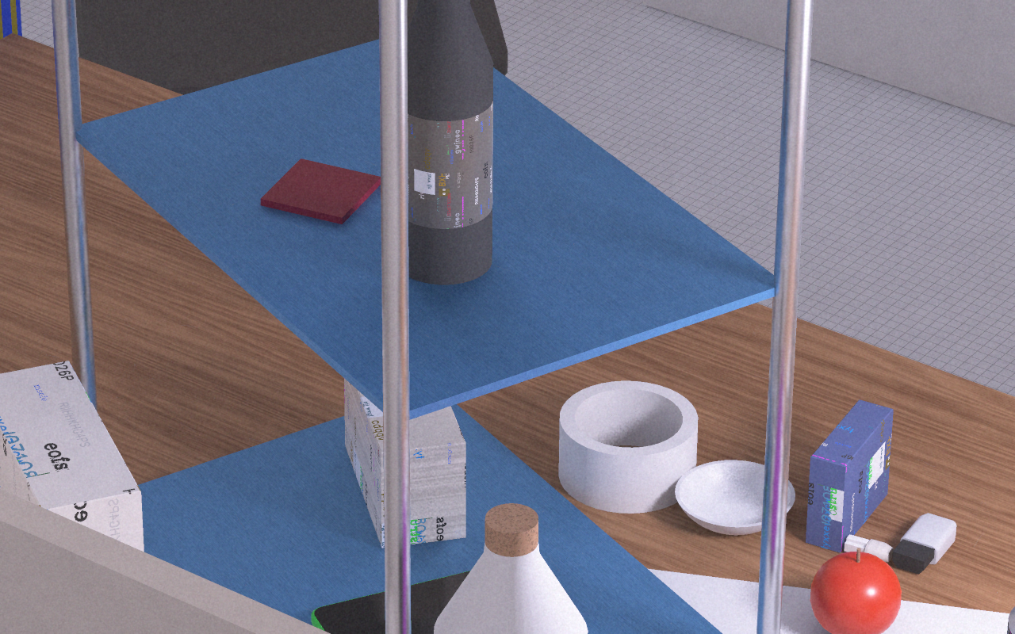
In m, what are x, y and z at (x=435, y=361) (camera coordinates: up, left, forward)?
(-0.027, 0.043, 2.407)

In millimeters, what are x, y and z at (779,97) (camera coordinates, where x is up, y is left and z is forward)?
(274, -340, 5032)

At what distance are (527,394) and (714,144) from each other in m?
2.019

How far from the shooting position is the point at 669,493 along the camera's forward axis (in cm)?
281.2

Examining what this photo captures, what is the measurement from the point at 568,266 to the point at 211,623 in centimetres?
69.8

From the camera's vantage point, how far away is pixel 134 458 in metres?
2.864

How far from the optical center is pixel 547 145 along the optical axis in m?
2.635

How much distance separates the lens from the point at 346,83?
8.878ft

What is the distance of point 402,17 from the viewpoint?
2.213 meters

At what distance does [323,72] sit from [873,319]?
1.944 m

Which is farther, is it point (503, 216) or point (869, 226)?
point (869, 226)

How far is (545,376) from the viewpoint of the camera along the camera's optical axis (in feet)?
9.717

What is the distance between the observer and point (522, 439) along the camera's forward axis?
2.889 meters

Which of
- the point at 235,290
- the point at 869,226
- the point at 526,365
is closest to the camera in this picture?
the point at 526,365

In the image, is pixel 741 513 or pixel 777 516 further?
pixel 741 513

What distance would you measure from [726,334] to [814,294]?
1624 mm

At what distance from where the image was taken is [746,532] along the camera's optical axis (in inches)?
108.96
